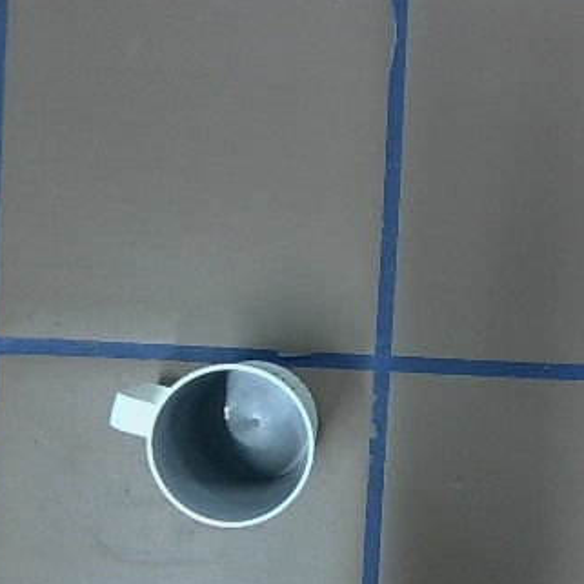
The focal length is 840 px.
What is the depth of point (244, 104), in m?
0.512
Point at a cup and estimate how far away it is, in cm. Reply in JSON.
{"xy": [228, 433], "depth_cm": 52.0}
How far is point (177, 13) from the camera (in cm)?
50.9
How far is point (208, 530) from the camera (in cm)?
52.0
